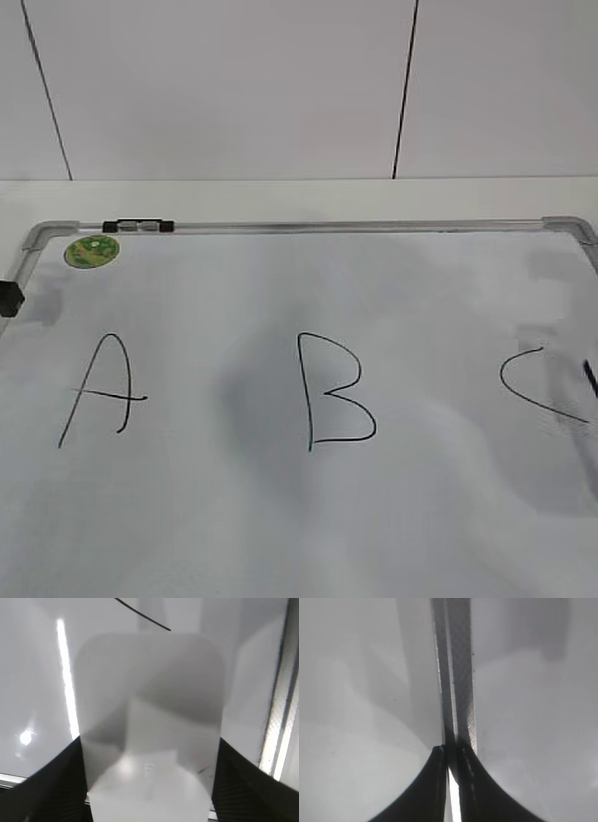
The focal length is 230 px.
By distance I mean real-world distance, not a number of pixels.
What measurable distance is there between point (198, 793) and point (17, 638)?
0.666 feet

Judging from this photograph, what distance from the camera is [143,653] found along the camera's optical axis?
0.289ft

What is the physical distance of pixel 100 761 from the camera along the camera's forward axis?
10.3cm

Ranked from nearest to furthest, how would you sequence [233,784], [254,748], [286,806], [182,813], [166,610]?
[286,806] < [233,784] < [182,813] < [166,610] < [254,748]

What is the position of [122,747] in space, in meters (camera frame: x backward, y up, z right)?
(-0.099, -0.020, -0.012)

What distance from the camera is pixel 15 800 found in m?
0.07

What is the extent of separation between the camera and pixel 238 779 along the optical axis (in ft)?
0.27

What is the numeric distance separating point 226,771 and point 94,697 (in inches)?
2.42

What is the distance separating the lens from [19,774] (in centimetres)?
28.0

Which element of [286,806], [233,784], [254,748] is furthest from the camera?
[254,748]

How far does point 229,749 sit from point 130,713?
0.147ft

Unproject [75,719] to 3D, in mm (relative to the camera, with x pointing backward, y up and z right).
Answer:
(-231, -18, -76)

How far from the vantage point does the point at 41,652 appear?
0.21 metres

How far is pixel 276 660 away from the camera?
16.9cm

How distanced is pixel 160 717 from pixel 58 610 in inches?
5.91

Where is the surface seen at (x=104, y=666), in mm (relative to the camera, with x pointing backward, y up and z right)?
(-90, 14, -18)

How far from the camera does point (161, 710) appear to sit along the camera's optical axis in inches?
3.67

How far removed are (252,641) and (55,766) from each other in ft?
0.50

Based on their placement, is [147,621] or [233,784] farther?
[147,621]

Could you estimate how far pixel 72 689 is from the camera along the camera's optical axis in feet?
0.72

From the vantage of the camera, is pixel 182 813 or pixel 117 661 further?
pixel 182 813

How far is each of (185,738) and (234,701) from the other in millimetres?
107

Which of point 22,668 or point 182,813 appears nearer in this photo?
point 182,813
